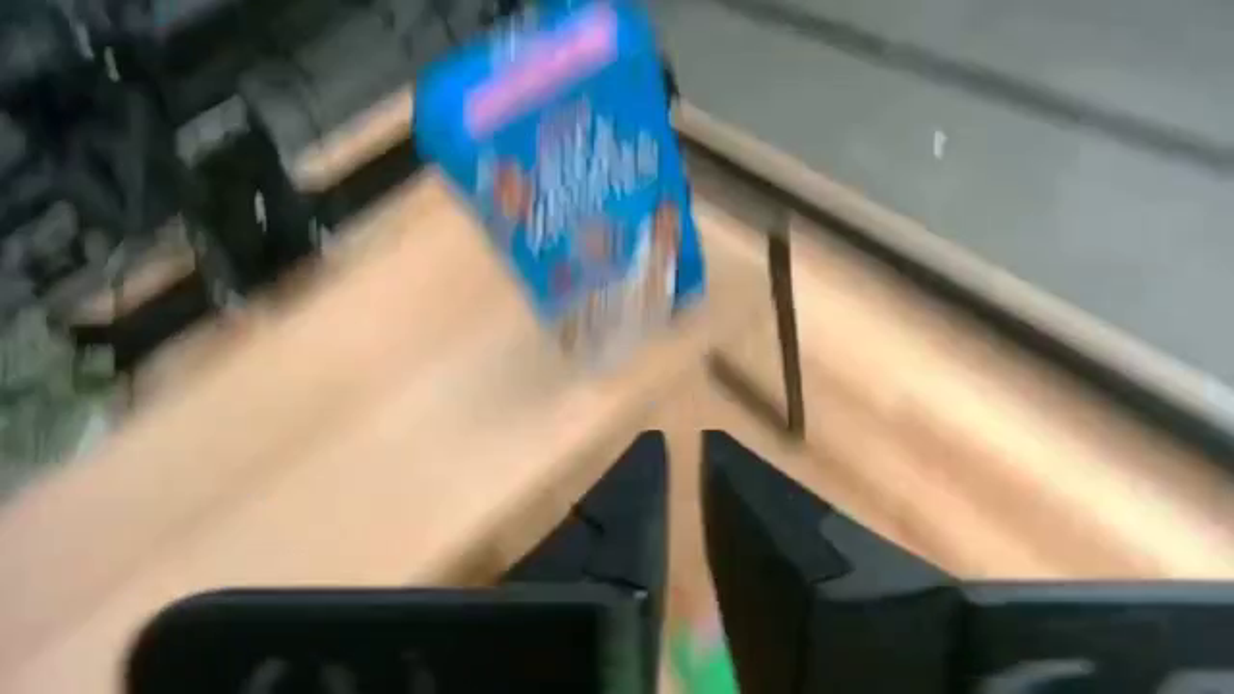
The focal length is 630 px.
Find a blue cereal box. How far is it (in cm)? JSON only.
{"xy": [546, 135], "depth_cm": 19.4}
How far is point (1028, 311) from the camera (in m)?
0.376
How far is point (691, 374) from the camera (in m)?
0.271
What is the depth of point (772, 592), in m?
0.068
